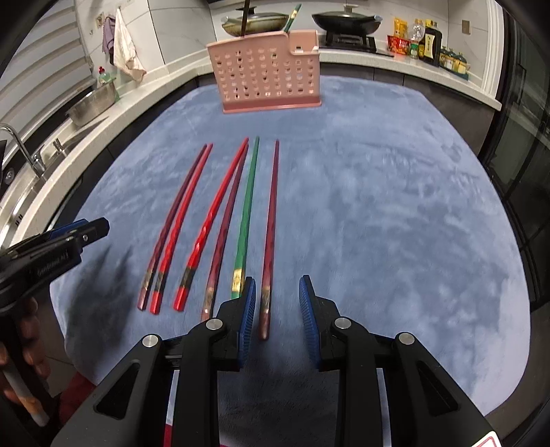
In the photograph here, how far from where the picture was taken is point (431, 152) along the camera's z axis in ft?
0.77

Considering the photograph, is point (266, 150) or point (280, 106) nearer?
point (266, 150)

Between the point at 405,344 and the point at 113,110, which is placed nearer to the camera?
the point at 405,344

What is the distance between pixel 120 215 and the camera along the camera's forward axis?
23.5 cm

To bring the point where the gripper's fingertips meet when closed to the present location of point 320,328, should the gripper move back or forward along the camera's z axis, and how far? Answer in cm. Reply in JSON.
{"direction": "back", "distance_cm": 5.1}

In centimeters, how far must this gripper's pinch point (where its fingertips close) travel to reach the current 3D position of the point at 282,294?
3.0

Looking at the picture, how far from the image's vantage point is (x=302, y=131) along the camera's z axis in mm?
283

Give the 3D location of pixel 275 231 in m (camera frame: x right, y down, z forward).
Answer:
(-0.001, 0.001, 0.190)

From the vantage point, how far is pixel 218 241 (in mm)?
186

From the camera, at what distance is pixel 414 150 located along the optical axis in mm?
239

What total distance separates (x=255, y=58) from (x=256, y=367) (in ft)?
1.30

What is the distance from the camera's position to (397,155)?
0.23 meters

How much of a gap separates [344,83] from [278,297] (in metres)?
0.52

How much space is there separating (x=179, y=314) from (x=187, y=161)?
215 millimetres

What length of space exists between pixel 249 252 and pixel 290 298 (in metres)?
0.05

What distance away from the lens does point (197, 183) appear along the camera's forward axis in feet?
0.80

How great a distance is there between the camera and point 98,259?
7.82 inches

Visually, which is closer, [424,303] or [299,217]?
[424,303]

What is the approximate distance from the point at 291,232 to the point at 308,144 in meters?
0.14

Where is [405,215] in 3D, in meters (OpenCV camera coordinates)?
(0.126, -0.016, 0.182)

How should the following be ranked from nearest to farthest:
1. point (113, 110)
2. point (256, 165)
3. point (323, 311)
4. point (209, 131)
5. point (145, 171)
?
point (323, 311) < point (256, 165) < point (145, 171) < point (209, 131) < point (113, 110)

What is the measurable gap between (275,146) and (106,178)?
33.2cm

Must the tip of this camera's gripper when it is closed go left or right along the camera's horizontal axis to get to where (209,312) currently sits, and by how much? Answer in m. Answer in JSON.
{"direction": "left", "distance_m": 0.052}

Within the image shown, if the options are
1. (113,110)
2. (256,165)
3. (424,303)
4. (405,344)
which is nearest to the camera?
(405,344)

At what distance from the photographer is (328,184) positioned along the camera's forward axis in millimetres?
216

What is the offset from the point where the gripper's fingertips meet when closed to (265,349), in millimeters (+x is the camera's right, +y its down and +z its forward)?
(-9, 47, 5)

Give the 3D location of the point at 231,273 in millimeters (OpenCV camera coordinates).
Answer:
(-37, 35, 172)
